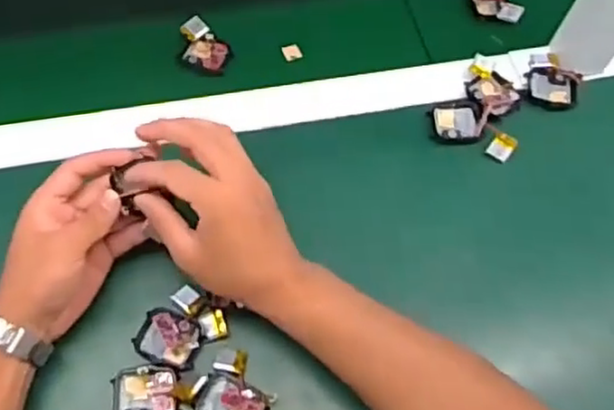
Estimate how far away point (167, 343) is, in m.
0.499
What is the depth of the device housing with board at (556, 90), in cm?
62.6
